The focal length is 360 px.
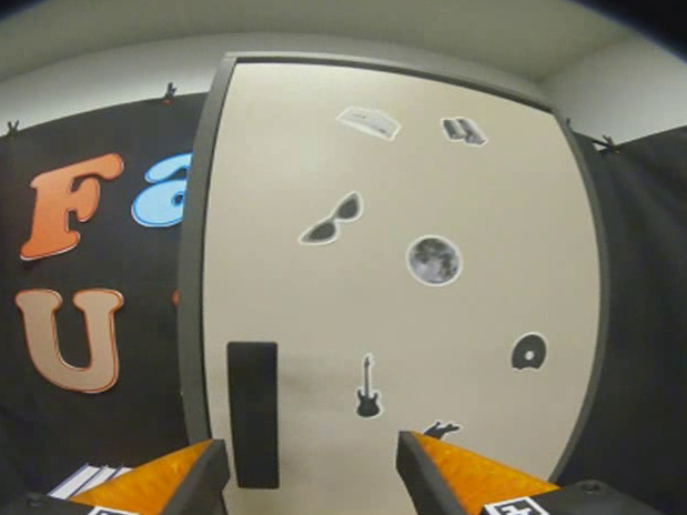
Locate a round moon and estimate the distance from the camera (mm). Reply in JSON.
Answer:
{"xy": [434, 260], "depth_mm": 278}

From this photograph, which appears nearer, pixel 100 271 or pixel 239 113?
pixel 239 113

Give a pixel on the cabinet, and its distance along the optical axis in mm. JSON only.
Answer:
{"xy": [194, 272], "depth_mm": 243}

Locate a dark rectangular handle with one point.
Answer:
(253, 414)

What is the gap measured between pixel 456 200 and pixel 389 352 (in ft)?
0.501

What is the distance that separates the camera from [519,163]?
0.321 m

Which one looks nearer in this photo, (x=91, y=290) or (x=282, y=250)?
(x=282, y=250)

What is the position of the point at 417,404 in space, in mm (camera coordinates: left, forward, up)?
(-61, 261, -130)

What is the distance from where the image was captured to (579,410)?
0.300 meters

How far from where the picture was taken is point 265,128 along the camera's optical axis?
0.890ft

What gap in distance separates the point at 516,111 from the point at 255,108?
274mm

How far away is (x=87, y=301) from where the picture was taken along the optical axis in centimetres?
77.2

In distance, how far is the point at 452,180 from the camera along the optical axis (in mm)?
296

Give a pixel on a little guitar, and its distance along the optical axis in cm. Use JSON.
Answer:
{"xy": [365, 394], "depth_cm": 25.3}

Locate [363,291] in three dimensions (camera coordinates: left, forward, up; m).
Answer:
(-0.015, 0.262, -0.028)

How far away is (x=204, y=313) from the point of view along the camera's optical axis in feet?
0.783

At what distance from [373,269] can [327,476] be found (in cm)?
19.8

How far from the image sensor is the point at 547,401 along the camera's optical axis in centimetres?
29.0

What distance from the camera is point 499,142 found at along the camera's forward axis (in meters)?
0.321

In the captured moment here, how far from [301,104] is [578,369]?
0.385 metres
